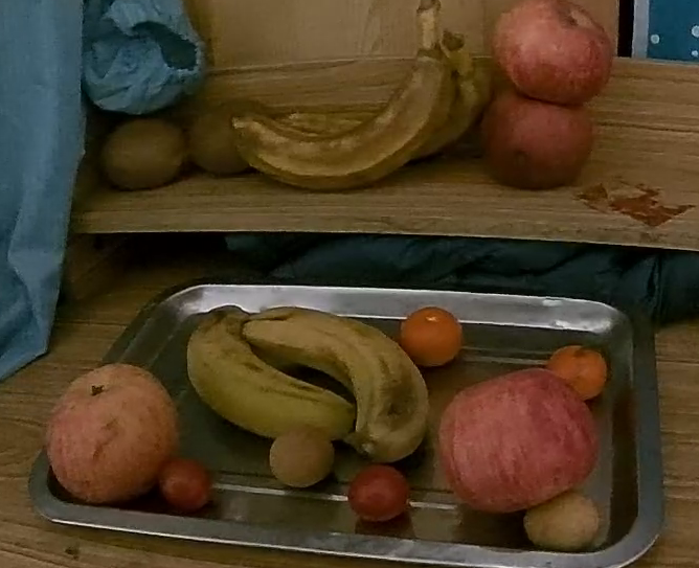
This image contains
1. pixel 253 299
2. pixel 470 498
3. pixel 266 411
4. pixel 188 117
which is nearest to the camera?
pixel 470 498

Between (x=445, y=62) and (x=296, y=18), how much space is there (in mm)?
144

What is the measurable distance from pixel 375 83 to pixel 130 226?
0.616 ft

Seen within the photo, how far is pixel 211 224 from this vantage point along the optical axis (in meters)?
0.492

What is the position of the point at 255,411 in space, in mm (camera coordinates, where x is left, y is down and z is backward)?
(45, 59, -370)

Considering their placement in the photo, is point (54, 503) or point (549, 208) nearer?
point (54, 503)

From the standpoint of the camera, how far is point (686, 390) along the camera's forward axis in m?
0.372

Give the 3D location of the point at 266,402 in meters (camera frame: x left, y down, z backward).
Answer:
(0.040, 0.055, -0.369)

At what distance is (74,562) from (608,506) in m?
0.240

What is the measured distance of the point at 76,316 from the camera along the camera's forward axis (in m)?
0.536

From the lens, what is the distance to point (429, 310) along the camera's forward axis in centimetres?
41.8

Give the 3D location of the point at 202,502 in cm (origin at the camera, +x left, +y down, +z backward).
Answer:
(6.9, 9.6, -34.3)

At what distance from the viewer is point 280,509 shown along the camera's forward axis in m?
0.338

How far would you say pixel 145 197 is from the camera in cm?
52.9

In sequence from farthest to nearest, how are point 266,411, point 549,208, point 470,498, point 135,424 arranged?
point 549,208, point 266,411, point 135,424, point 470,498

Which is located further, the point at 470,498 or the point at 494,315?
the point at 494,315

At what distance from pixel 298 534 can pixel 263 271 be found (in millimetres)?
230

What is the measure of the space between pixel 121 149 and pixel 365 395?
280mm

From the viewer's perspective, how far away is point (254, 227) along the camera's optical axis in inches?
18.99

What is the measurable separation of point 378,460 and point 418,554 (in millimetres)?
59

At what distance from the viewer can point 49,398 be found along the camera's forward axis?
1.475 ft

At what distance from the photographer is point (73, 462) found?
33.3 centimetres

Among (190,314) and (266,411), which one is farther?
(190,314)
